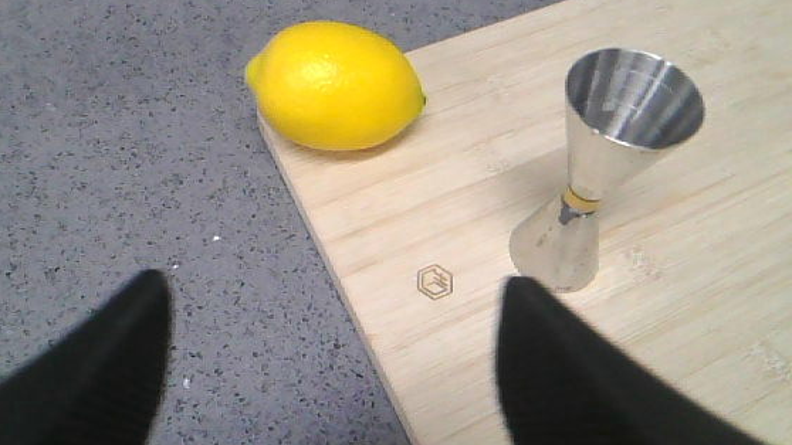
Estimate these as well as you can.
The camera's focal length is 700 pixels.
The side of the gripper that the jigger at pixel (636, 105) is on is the right.
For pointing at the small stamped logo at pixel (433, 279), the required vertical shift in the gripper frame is down.
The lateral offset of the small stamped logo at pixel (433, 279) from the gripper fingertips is 47 mm right.
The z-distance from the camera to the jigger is 264 mm.
